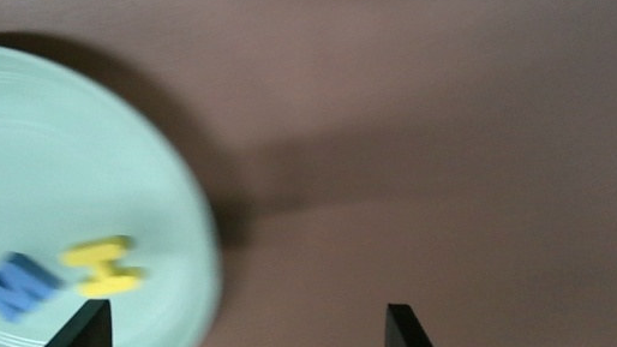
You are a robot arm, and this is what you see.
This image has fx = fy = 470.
- The small yellow letter at (97, 253): left or right of the hand? Answer in a sentence.
- I'd say left.
- tcp to the small yellow letter at (97, 253) along the approach axis, how far
Tell me briefly.
- 6.7 centimeters or so.
